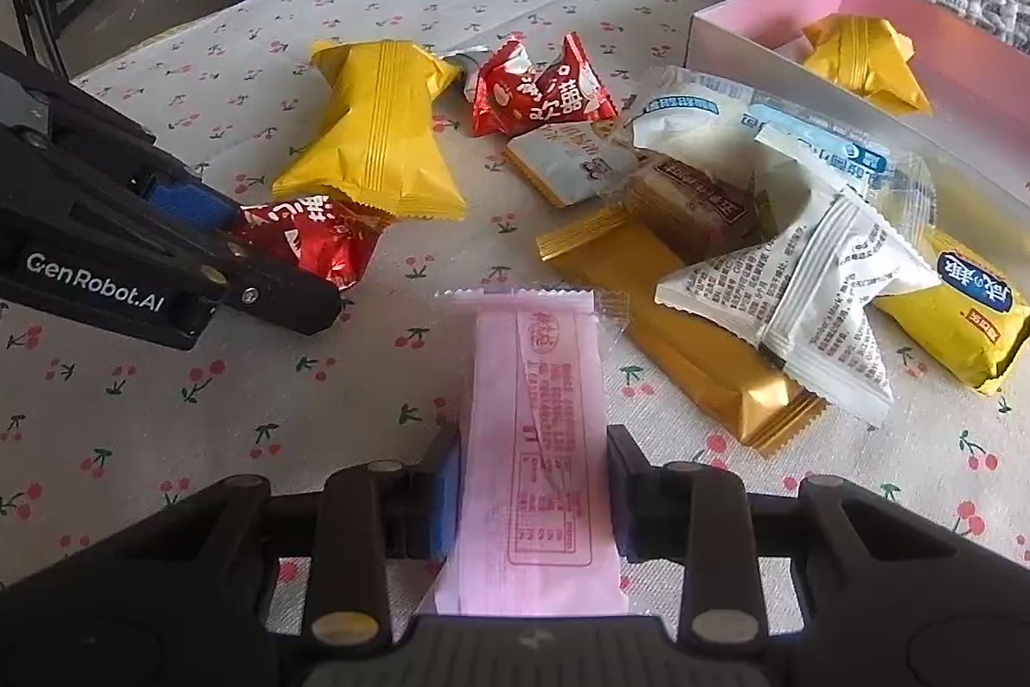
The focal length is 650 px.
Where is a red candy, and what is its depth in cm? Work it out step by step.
Location: (517, 99)
Edge pixels: (475, 92), (593, 71)
Apparent span = √((593 - 475)² + (92 - 71)²) = 120 px
Real span ≈ 5.6 cm
Distance from the camera = focal length × real span / apparent span = 650 × 5.6 / 120 = 30.3 cm
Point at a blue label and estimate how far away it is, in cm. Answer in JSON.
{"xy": [969, 278], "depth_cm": 19.7}
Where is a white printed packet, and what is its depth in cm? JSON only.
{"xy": [796, 293], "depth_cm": 16.6}
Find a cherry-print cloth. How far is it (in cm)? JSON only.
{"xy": [27, 434], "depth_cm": 16.7}
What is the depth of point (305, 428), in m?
0.182
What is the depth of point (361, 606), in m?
0.060
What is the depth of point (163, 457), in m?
0.170
